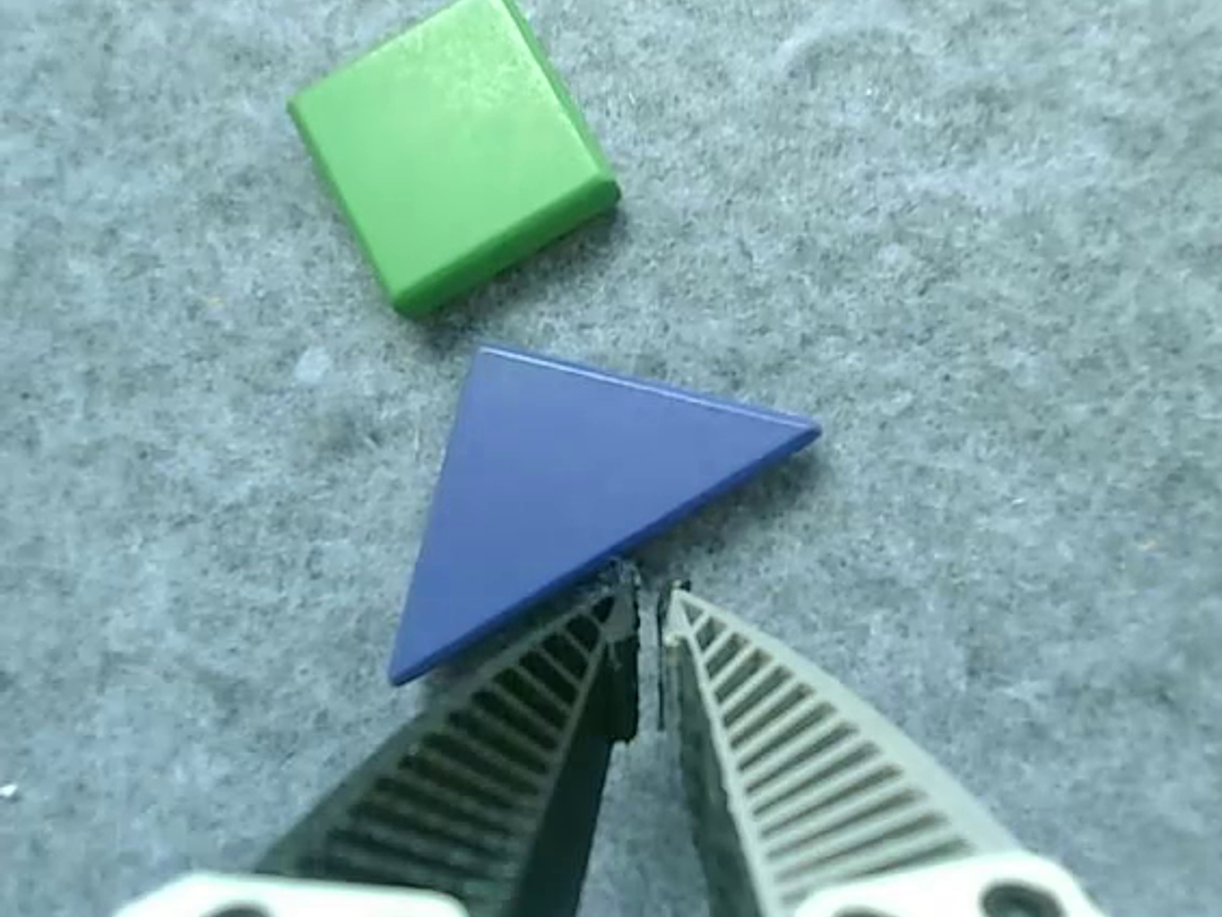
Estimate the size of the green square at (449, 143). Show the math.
Actual size ≈ 3.6 cm
Opposite edges: (390, 39), (517, 263)
Apparent size = √((517 - 390)² + (263 - 39)²) = 257 px
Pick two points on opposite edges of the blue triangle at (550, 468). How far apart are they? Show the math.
Actual size ≈ 3.3 cm
Opposite edges: (476, 351), (609, 561)
Apparent size = √((609 - 476)² + (561 - 351)²) = 249 px
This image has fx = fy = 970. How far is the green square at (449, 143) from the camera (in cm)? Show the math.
Distance from the camera = focal length · actual size / apparent size = 970 · 3.6 / 257 = 13.6 cm
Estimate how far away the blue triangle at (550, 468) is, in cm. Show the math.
Distance from the camera = focal length · actual size / apparent size = 970 · 3.3 / 249 = 12.9 cm
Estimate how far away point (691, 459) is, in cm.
12.6
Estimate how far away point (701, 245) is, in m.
0.139
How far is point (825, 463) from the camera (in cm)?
13.4
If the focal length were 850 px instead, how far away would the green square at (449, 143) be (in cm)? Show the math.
Distance from the camera = focal length · actual size / apparent size = 850 · 3.6 / 257 = 11.9 cm
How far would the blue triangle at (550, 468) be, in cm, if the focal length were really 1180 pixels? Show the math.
Distance from the camera = focal length · actual size / apparent size = 1180 · 3.3 / 249 = 15.6 cm
